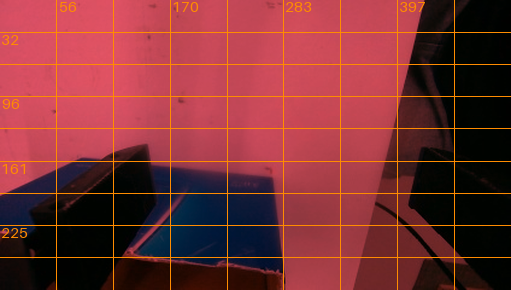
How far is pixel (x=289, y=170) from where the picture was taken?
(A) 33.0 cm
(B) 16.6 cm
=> A
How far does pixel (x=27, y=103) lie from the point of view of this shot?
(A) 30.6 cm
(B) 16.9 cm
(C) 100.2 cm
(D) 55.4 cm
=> A
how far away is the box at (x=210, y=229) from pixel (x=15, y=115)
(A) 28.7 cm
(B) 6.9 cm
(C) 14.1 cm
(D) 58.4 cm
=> A
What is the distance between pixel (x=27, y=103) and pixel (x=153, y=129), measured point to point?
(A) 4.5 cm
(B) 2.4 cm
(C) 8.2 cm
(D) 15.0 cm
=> D
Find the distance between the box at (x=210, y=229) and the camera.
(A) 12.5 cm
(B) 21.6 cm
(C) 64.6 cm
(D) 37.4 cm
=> B
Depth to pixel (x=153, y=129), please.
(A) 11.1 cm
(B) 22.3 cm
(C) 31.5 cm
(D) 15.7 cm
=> C
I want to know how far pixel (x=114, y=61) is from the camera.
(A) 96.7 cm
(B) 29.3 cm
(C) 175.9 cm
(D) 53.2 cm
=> B
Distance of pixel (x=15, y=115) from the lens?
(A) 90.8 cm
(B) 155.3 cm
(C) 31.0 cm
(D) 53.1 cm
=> C
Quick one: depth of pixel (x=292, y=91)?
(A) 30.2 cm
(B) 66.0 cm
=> A
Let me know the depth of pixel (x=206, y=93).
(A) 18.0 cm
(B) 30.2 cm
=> B
